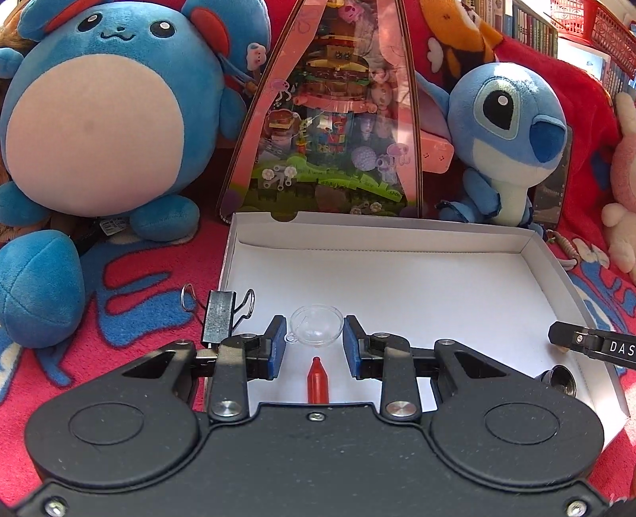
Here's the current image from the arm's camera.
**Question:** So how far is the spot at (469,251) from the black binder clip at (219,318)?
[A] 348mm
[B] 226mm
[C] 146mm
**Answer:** [B]

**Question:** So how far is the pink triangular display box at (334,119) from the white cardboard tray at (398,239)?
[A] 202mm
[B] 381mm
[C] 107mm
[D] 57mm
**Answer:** [C]

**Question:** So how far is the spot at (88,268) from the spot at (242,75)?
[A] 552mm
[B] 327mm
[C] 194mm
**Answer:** [C]

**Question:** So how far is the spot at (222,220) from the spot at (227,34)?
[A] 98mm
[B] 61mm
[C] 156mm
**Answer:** [C]

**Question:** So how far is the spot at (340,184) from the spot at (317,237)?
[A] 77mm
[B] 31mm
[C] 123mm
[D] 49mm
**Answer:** [D]

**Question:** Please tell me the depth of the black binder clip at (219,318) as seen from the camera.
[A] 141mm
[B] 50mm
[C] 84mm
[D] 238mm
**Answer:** [A]

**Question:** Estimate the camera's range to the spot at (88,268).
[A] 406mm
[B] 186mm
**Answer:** [B]

